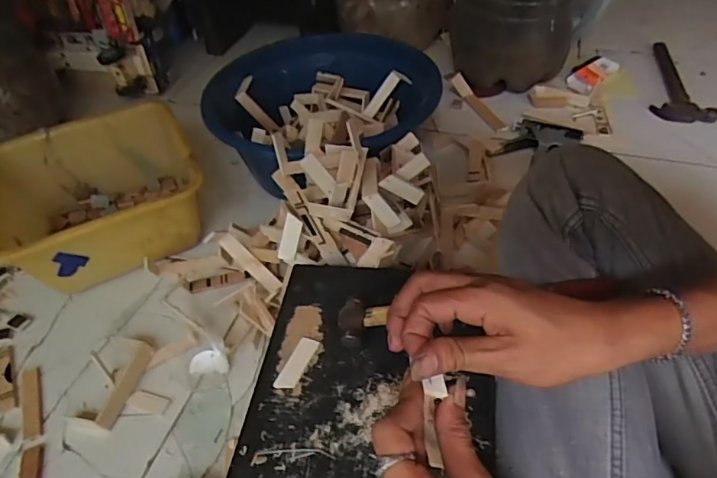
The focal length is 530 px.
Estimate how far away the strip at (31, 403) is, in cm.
61.5
